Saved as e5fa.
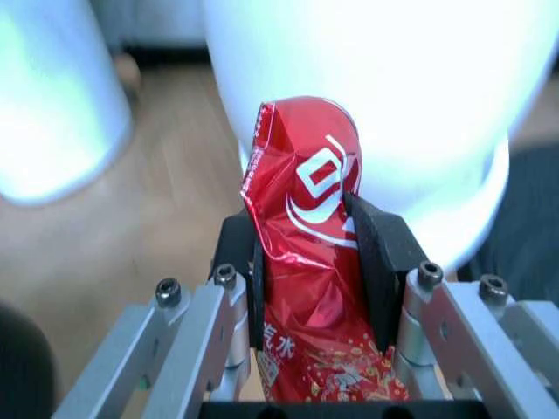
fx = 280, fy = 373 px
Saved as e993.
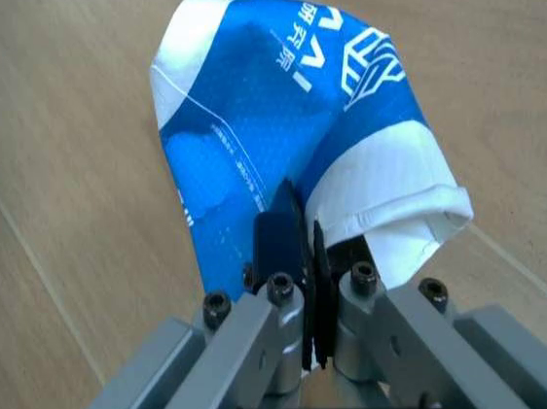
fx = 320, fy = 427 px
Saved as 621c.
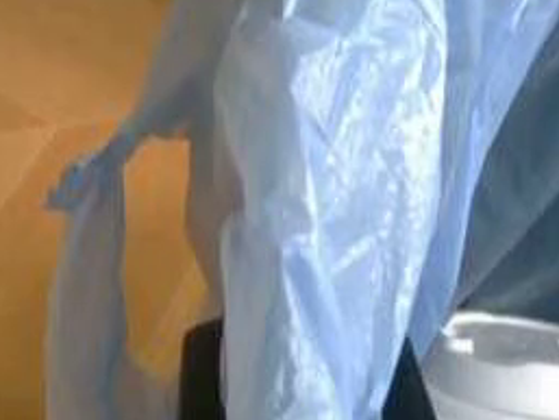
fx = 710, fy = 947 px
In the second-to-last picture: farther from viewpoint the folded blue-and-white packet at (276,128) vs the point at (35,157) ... point at (35,157)
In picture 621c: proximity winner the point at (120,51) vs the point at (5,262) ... point at (5,262)
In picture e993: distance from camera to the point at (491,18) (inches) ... 6.7
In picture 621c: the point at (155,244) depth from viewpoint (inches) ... 21.2
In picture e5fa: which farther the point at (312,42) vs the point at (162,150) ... point at (162,150)
